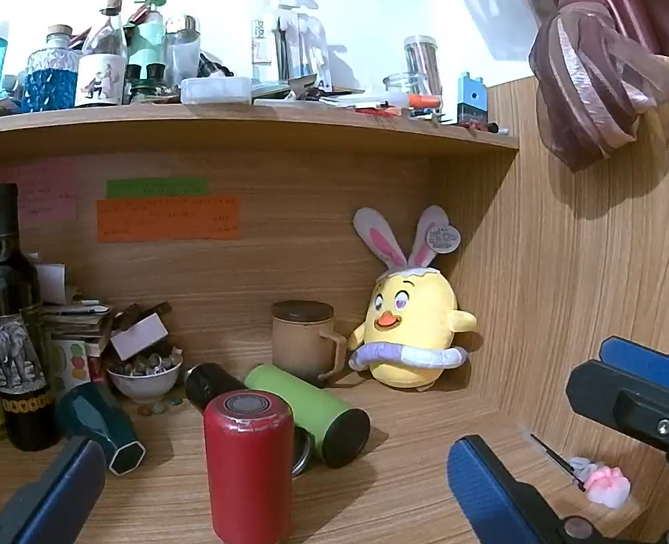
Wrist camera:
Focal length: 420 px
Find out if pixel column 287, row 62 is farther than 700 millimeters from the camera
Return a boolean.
false
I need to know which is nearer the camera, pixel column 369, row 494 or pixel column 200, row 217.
pixel column 369, row 494
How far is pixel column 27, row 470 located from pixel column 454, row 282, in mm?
629 millimeters
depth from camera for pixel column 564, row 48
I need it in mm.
293 millimeters
